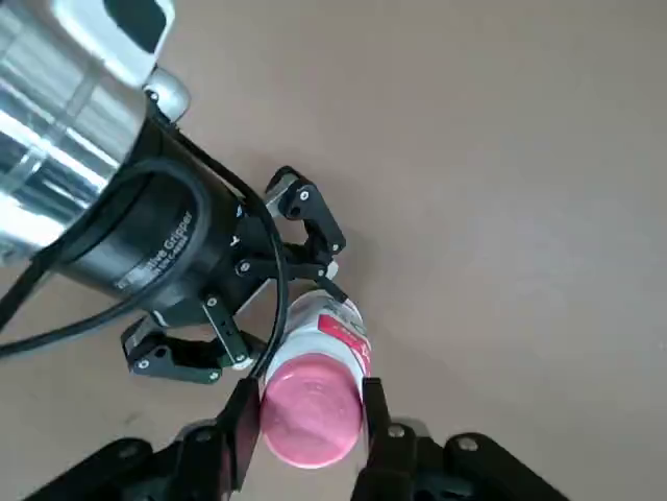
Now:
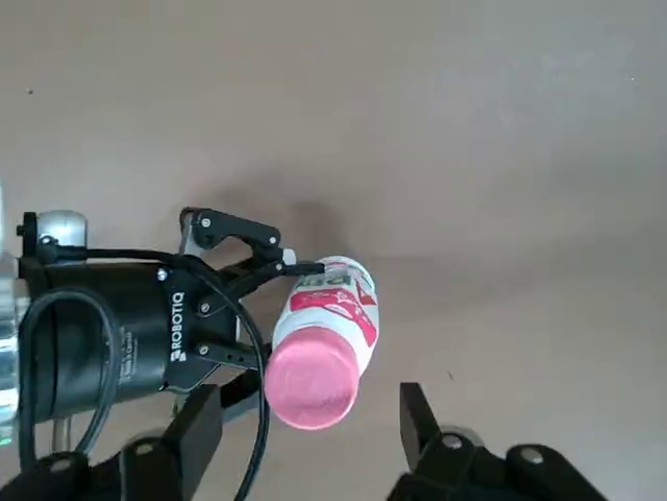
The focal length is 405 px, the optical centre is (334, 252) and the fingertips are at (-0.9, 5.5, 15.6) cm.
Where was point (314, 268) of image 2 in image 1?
[337, 295]
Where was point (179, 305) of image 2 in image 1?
[230, 249]
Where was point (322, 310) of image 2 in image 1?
[349, 351]
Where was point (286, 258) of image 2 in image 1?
[329, 269]
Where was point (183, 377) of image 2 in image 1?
[174, 314]
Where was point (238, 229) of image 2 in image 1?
[320, 219]
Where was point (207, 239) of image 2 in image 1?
[292, 210]
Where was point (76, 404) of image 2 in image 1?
[92, 277]
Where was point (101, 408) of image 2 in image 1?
[122, 305]
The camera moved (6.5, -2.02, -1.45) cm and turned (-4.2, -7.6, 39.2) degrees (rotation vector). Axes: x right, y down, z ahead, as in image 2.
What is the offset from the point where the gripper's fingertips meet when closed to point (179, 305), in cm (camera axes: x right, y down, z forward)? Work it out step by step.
Same point in image 1: (230, 249)
Lens distortion: small
With the camera's turn undone = (230, 249) rotated by (4.2, 7.6, -39.2) degrees = (293, 269)
Disparity in x = 293 - 179 = 114 px
Pixels from centre = 293 - 334 = -41 px
Depth = (focal length * move right - pixels from centre * move ahead) / disparity = (405 * 6.5 - (-41) * (-1.45)) / 114 = (2632.5 - 59.45) / 114 = 2573.05 / 114 = 22.6 cm
Right of the camera = (x - centre x) * depth / focal length = (179 - 334) * 22.6 / 405 = -8.6 cm
Down from the camera = (y - centre y) * depth / focal length = (305 - 252) * 22.6 / 405 = 3.0 cm
Offset = (right, down, depth) - fingertips = (-8.6, 3.0, 22.6) - (-0.9, 5.5, 15.6) = (-7.7, -2.5, 7.0) cm
Between the fingers? no
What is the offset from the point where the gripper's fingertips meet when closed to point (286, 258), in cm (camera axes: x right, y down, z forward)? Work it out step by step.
Same point in image 1: (329, 269)
Lens distortion: small
With the camera's turn undone = (329, 269) rotated by (4.2, 7.6, -39.2) degrees = (381, 223)
Disparity in x = 381 - 286 = 95 px
Pixels from centre = 381 - 334 = 47 px
Depth = (focal length * move right - pixels from centre * move ahead) / disparity = (405 * 6.5 - 47 * (-1.45)) / 95 = (2632.5 - (-68.15)) / 95 = 2700.65 / 95 = 28.4 cm
Right of the camera = (x - centre x) * depth / focal length = (286 - 334) * 28.4 / 405 = -3.4 cm
Down from the camera = (y - centre y) * depth / focal length = (258 - 252) * 28.4 / 405 = 0.4 cm
Offset = (right, down, depth) - fingertips = (-3.4, 0.4, 28.4) - (-0.9, 5.5, 15.6) = (-2.5, -5.1, 12.8) cm
Between the fingers? no
